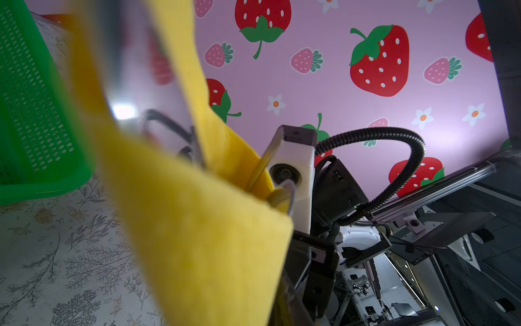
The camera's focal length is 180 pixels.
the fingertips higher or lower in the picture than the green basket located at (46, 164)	lower
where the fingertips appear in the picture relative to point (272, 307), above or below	above
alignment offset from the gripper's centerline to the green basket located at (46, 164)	left by 0.297 m, then down by 0.022 m
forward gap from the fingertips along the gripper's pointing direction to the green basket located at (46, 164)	0.182 m
